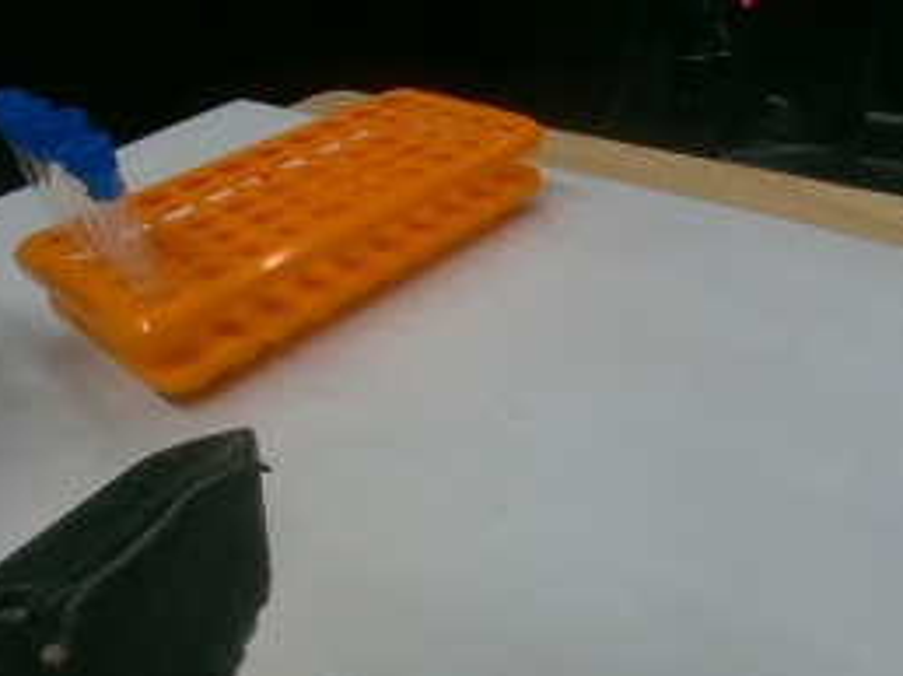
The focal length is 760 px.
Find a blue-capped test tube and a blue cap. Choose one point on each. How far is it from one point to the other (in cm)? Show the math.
Blue-capped test tube: pixel (113, 225), depth ≈ 27.8 cm
Blue cap: pixel (89, 155), depth ≈ 25.9 cm
Gap across the image ≈ 1.9 cm
Depth gap = 27.8 − 25.9 = 1.9 cm
Total distance = √(gap across the image² + depth gap²) = √(1.9² + 1.9²) = 2.7 cm
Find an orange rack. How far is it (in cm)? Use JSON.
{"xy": [306, 218], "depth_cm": 34.8}
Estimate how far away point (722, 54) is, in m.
1.75
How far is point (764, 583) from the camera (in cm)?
23.7
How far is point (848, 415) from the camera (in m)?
0.29
